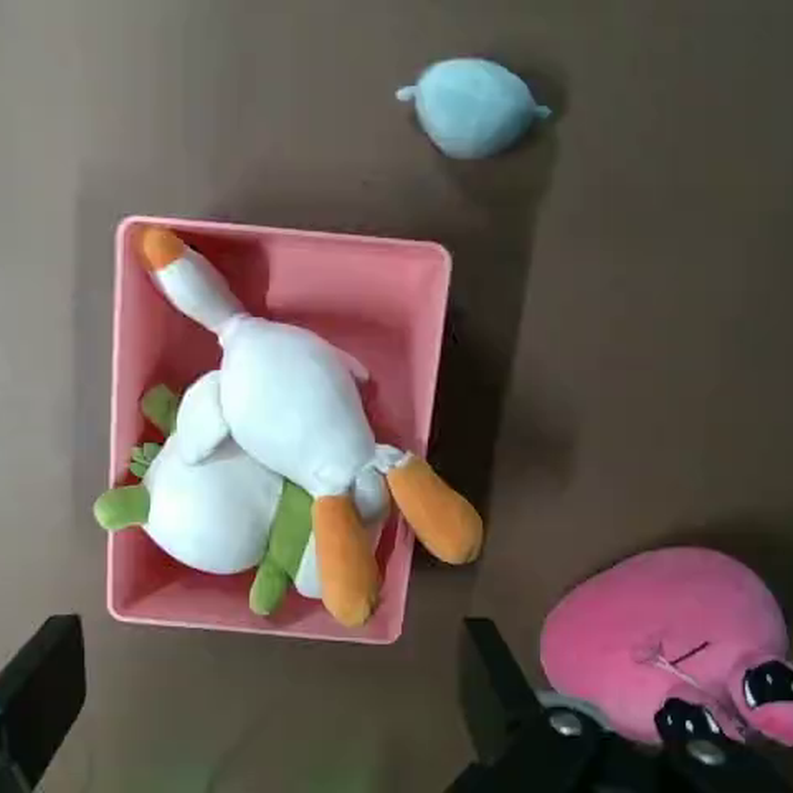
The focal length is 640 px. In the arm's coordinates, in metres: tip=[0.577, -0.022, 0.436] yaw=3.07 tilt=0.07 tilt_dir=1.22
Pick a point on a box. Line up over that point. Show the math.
Box: pixel (369, 293)
Spot straight below the gripper: (309, 396)
Gap right in the picture: about 0.051 m
Gap up in the picture: about 0.072 m
Picture right, in the arm's axes = (cos(yaw), sin(yaw)) = (cos(3.07), sin(3.07)) = (-0.997, 0.072)
Picture up, in the arm's axes = (-sin(yaw), cos(yaw)) = (-0.072, -0.997)
Move = gap right * picture right + gap up * picture up = 0.051 * (-0.997, 0.072) + 0.072 * (-0.072, -0.997) = (-0.056, -0.068) m
Goal = tip + move = (0.577, -0.022) + (-0.056, -0.068) = (0.521, -0.090) m
Distance to move = sqrt((-0.056)^2 + (-0.068)^2) = 0.088 m
Lined up to begin with (within 0.02 m)? 0.088 >= 0.02, so no
